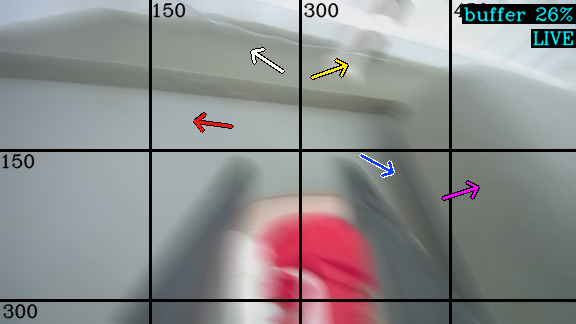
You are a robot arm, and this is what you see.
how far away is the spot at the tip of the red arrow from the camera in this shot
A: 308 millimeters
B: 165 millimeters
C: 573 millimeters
C
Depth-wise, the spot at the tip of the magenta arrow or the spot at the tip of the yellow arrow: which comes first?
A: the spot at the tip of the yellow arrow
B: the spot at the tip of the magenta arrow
B
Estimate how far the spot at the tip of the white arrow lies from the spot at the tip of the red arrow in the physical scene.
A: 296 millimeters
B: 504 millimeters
A
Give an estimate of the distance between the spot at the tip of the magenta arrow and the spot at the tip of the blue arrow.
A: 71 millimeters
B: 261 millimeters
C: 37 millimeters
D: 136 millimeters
B
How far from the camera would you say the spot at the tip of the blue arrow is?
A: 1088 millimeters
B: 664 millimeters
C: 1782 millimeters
B
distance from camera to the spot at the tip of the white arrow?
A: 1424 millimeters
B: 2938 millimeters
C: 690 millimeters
C
